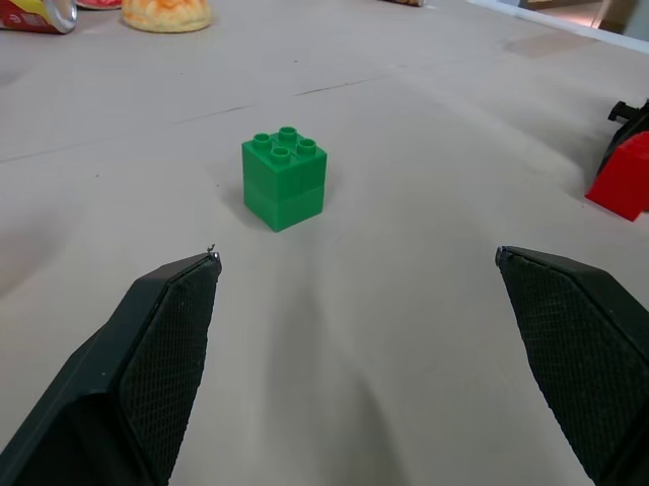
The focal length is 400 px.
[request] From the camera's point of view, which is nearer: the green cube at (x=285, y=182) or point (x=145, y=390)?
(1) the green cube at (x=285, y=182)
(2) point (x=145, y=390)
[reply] 2
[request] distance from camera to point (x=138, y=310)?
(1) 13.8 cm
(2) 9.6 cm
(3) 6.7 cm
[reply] 3
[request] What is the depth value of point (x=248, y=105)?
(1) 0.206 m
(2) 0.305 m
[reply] 2
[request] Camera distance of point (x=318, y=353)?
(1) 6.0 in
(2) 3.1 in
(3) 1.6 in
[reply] 1
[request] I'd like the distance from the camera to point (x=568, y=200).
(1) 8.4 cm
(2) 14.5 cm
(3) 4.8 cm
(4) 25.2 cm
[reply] 4
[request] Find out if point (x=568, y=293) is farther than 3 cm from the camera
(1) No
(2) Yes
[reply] 2
